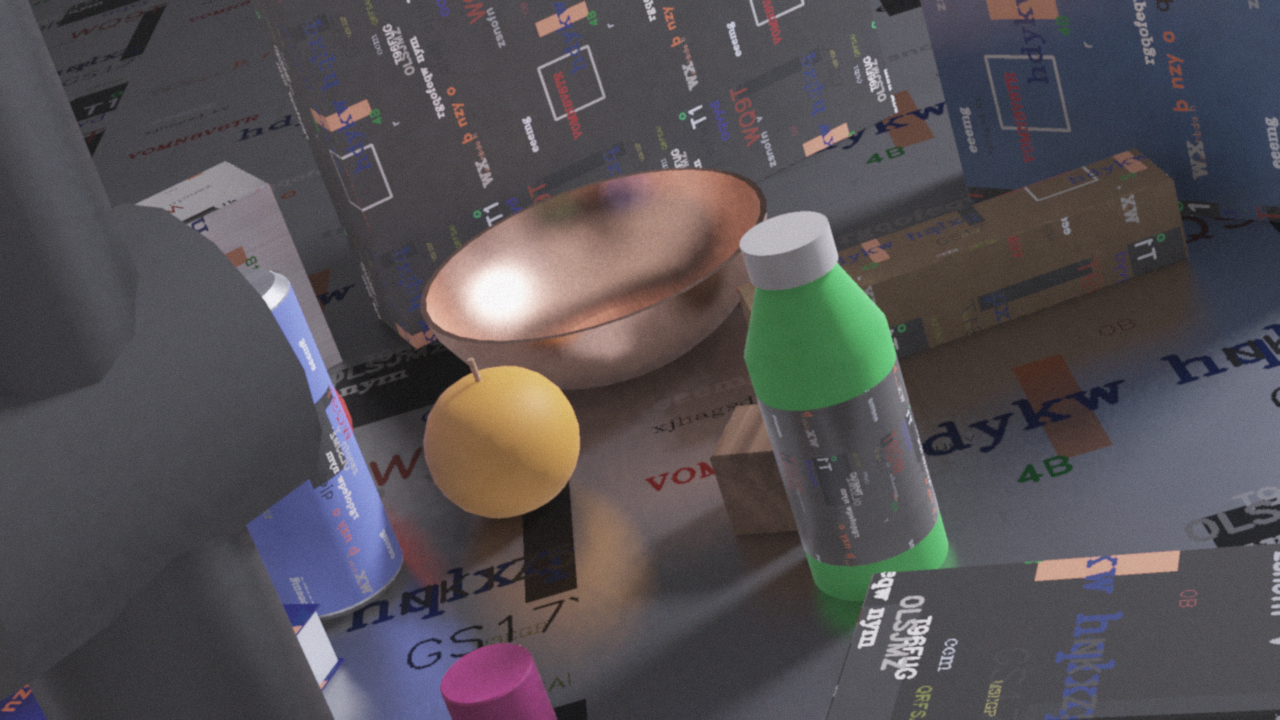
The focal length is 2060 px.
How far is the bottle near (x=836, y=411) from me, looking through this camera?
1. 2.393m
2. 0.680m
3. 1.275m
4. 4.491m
2
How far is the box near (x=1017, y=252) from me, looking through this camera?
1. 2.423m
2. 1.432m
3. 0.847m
3
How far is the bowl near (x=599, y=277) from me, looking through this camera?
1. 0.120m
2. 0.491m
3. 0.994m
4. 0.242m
3
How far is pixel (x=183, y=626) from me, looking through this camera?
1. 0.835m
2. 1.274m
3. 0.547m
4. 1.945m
3
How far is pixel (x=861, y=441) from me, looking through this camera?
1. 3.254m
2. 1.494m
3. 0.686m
3
